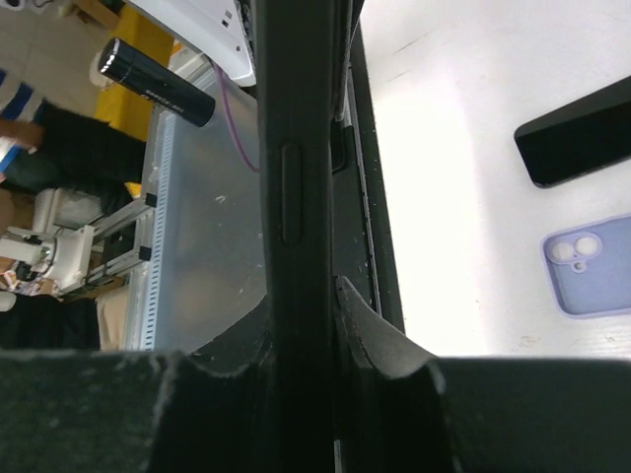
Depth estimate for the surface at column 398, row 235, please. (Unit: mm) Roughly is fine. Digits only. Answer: 436
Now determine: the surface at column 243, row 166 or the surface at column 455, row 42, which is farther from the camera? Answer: surface at column 243, row 166
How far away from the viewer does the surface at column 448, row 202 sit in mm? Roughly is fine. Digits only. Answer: 409
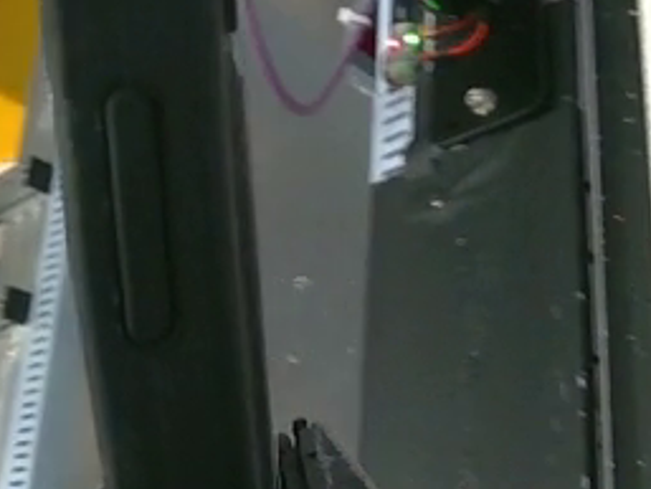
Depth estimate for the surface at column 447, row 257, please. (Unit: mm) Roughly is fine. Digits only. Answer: 501
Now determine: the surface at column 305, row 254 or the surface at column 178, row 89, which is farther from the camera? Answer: surface at column 305, row 254
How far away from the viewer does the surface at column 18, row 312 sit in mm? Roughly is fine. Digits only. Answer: 794
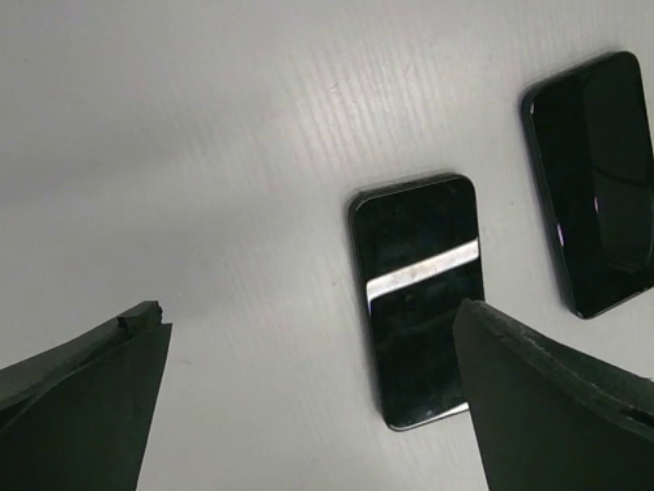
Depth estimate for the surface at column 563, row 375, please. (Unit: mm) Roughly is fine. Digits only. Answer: 91
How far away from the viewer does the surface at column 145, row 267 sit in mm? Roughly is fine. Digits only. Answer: 246
